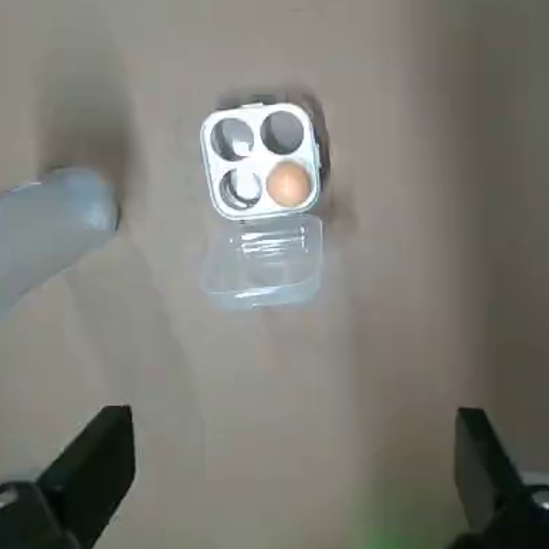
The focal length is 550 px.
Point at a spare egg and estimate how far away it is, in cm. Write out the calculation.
Location: (287, 183)
Endpoints: (274, 169), (304, 199)
Size in pixels = √((304 - 274)² + (199 - 169)²) = 42 px
True size ≈ 3.8 cm
Depth = focal length · true size / size in pixels = 550 · 3.8 / 42 = 49.8 cm
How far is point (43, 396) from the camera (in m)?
0.615
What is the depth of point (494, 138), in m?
0.524
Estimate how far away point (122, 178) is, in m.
0.548
